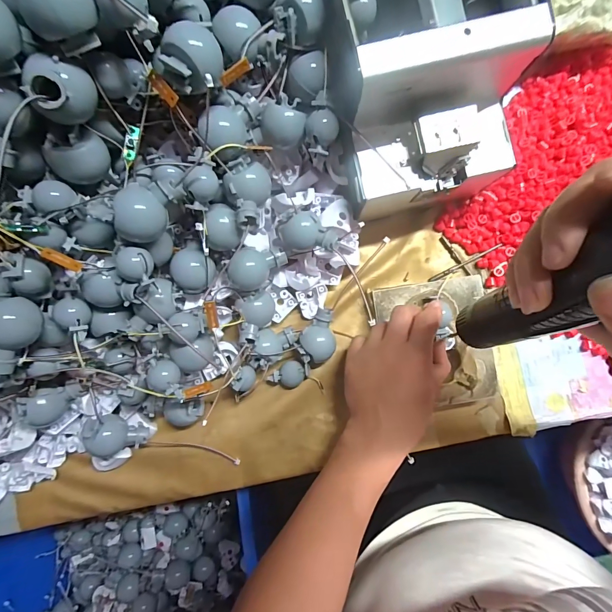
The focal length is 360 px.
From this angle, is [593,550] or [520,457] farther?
[593,550]

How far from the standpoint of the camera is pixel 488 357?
0.331 metres

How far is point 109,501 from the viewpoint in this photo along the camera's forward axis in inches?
14.22

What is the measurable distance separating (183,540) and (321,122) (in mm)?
642

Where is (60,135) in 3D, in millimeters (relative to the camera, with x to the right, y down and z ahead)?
(-158, -110, 229)

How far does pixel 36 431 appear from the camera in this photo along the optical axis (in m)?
0.330

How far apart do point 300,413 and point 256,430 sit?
0.150ft

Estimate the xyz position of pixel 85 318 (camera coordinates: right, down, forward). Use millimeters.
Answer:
(-169, 10, 275)

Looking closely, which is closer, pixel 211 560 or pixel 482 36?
pixel 482 36

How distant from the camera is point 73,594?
631 millimetres

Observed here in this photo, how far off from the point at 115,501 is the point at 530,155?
533 millimetres

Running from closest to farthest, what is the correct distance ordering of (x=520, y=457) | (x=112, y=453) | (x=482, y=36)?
(x=482, y=36), (x=112, y=453), (x=520, y=457)

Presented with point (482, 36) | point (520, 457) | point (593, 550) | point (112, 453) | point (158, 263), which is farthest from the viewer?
point (593, 550)

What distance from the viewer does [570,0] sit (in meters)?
0.317

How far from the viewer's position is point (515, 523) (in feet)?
1.036

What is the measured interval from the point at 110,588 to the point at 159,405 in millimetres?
472

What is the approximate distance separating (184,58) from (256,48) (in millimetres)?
62

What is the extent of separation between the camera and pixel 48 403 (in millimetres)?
307

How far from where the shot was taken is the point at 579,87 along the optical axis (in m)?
0.357

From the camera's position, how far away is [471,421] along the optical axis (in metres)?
0.353

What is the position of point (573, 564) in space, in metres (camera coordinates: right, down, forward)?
(0.213, 0.206, 0.284)

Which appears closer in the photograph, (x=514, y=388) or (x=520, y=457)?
(x=514, y=388)

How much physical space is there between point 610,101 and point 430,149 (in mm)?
234
